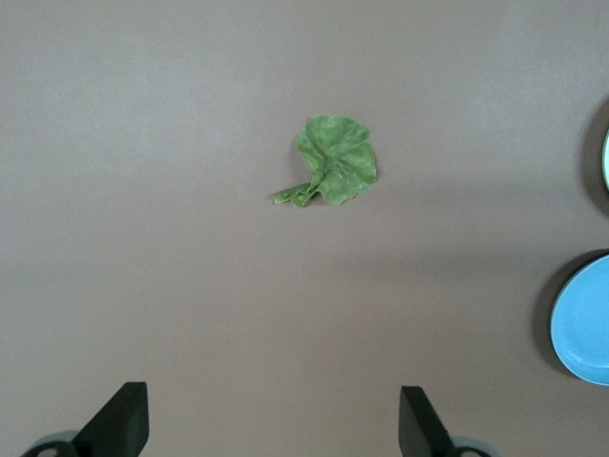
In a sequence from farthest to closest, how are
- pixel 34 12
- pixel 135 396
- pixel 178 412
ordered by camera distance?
pixel 178 412, pixel 34 12, pixel 135 396

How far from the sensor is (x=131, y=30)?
0.530 metres

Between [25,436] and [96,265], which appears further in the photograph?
[25,436]

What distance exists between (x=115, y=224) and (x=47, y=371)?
0.249m

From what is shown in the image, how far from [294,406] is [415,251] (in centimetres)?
28.8

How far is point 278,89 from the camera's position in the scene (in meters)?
0.543

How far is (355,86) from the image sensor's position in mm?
542

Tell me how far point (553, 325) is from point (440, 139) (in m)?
0.296

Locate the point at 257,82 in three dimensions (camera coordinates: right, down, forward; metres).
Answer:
(-0.059, -0.183, 0.541)

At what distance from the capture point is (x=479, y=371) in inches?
24.01

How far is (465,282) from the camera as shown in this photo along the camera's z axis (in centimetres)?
58.6

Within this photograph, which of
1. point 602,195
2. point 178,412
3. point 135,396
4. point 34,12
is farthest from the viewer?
point 178,412

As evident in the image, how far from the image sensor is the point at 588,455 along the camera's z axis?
0.634 m

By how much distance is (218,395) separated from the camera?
616 millimetres

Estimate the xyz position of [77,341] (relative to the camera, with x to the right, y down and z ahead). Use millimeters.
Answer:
(-326, 163, 602)

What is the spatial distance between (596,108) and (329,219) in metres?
0.366

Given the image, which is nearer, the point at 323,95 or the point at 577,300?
the point at 323,95

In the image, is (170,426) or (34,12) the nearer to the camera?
(34,12)

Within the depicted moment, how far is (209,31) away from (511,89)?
1.257 ft

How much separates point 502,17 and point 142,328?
62.0cm

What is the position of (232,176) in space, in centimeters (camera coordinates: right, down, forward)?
(-9.5, -6.8, 56.2)

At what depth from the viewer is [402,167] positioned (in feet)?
1.838

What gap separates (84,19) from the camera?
20.77 inches
